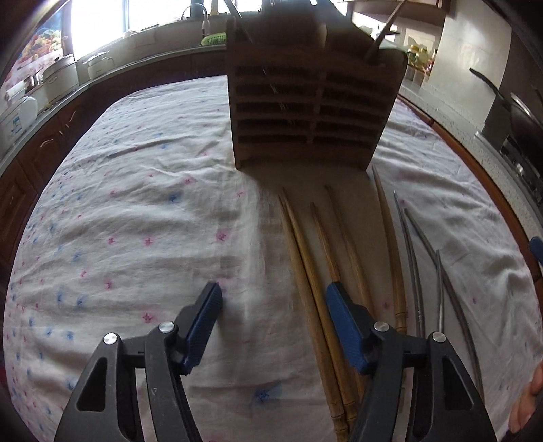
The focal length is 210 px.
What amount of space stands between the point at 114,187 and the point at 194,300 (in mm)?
156

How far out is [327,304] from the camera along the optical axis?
0.389ft

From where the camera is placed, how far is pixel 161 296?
11.6 centimetres

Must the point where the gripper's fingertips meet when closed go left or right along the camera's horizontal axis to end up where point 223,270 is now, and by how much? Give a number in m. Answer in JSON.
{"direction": "left", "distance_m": 0.033}

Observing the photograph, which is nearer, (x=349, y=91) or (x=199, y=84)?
(x=349, y=91)

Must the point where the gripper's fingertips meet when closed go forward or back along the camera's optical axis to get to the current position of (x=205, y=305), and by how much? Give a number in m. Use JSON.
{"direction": "back", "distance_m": 0.038}

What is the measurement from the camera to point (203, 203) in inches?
6.34

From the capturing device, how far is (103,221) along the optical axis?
0.143 meters

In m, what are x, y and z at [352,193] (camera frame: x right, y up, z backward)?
(0.072, 0.036, -0.182)

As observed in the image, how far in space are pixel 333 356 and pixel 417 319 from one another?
7.2cm

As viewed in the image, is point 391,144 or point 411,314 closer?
point 411,314

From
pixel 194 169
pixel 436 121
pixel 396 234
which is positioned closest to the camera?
pixel 396 234

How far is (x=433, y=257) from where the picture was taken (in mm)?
148

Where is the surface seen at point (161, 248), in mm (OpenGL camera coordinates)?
(-82, -11, -135)

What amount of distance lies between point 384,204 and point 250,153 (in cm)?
13.3

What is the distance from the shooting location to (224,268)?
131 mm

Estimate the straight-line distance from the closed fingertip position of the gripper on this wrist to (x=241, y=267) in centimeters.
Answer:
2.4

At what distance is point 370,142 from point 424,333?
0.177 m

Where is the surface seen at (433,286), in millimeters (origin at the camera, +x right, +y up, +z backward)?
(131, -45, -131)

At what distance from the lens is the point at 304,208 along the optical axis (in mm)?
165

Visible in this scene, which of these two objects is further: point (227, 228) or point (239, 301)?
point (227, 228)

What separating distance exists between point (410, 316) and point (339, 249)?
0.075 meters

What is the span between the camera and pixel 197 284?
0.405 ft

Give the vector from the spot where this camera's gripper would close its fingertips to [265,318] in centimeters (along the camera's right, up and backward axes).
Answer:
(-0.5, -1.5, 1.5)

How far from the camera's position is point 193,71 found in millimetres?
852

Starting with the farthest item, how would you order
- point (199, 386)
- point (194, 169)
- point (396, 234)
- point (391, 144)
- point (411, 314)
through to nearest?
point (391, 144) > point (194, 169) > point (396, 234) > point (411, 314) > point (199, 386)

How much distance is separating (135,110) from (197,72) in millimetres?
889
